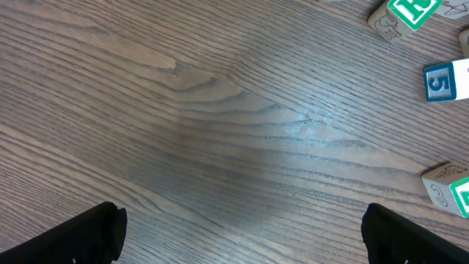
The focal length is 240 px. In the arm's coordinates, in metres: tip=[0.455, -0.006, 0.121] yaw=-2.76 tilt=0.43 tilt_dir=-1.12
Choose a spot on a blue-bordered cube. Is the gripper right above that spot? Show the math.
Blue-bordered cube: at (445, 76)
Going straight down, the gripper lands at: (238, 165)
Offset right in the picture ≈ 0.162 m
Offset up in the picture ≈ 0.077 m
Picture right, in the arm's axes = (cos(yaw), sin(yaw)) = (cos(-2.76), sin(-2.76)) = (-0.928, -0.372)
Picture up, in the arm's axes = (-sin(yaw), cos(yaw)) = (0.372, -0.928)
Move = offset right × picture right + offset up × picture up = 0.162 × (-0.928, -0.372) + 0.077 × (0.372, -0.928) = (-0.122, -0.132) m
New position = tip + move = (0.455, -0.006) + (-0.122, -0.132) = (0.333, -0.138) m
Distance to move = √((-0.122)² + (-0.132)²) = 0.180 m
Lined up (within 0.02 m)? 0.180 ≥ 0.02, so no
